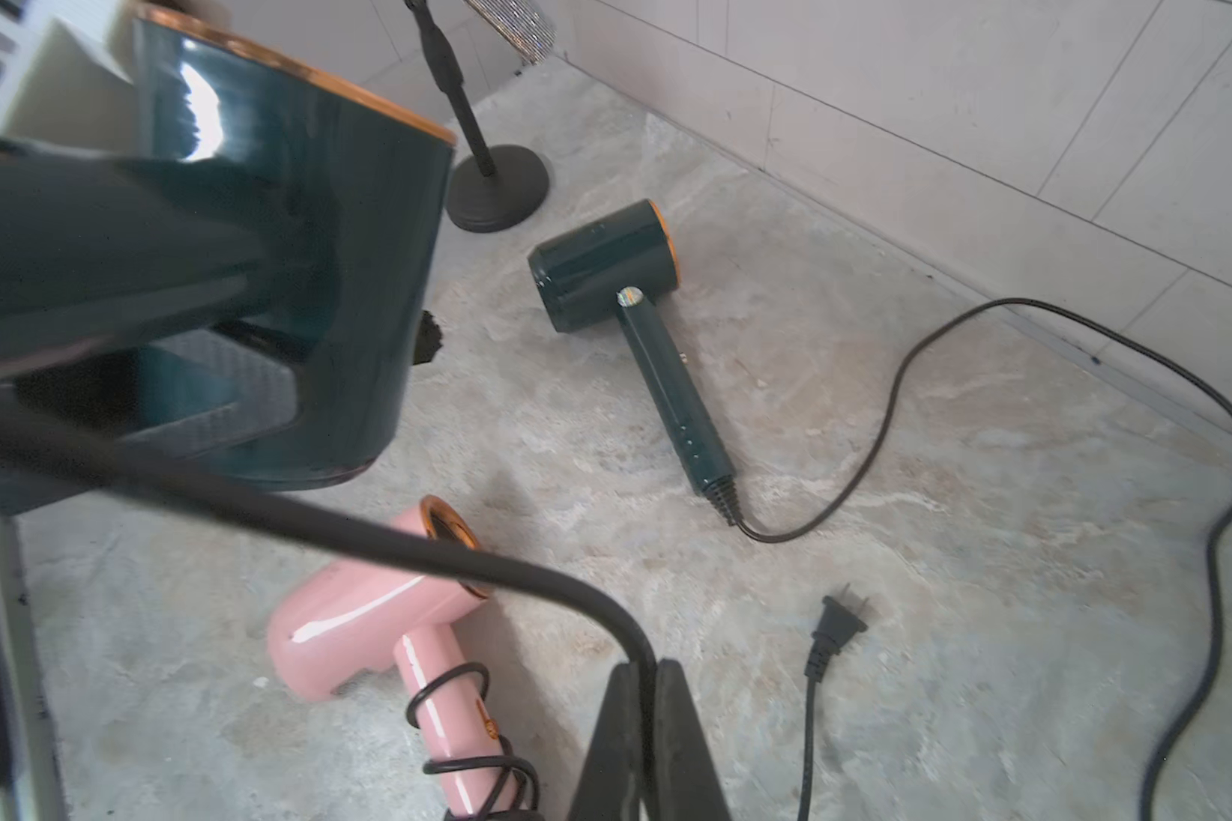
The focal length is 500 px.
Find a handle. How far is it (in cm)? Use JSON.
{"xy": [658, 357], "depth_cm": 38.6}
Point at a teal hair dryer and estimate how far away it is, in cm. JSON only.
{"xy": [602, 270], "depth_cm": 40.5}
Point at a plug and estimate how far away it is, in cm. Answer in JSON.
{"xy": [842, 622], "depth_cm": 31.8}
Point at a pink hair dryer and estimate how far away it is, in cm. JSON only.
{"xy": [368, 616], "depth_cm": 29.5}
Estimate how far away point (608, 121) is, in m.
0.60
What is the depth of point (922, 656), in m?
0.31
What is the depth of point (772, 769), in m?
0.29
